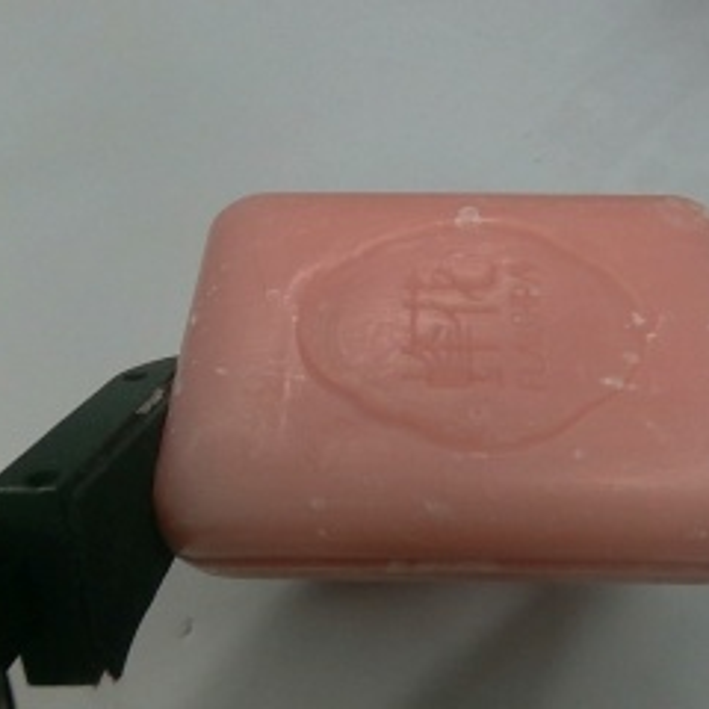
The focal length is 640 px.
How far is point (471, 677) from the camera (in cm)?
11.7
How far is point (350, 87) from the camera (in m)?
0.196
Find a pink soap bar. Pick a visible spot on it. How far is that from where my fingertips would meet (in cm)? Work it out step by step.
Where the fingertips would meet: pixel (453, 397), depth ~ 11.4 cm
Pink soap bar: pixel (474, 406), depth ~ 7.3 cm
Forward = object depth - fingertip depth = 7.3 - 11.4 = -4.1 cm
Right of the fingertips ~ -0.1 cm
Down from the fingertips ~ -0.2 cm
Total distance = sqrt(forward**2 + right**2 + down**2) = sqrt((-4.1)**2 + (-0.1)**2 + (-0.2)**2) = 4.1 cm
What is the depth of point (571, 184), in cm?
17.4
